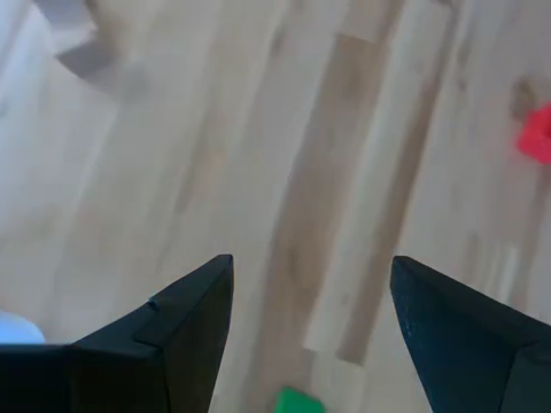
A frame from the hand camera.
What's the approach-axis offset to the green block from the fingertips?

Looks like 3.7 inches.

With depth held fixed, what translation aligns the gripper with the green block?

You'd go 0.3 inches to the left and 5.8 inches down.

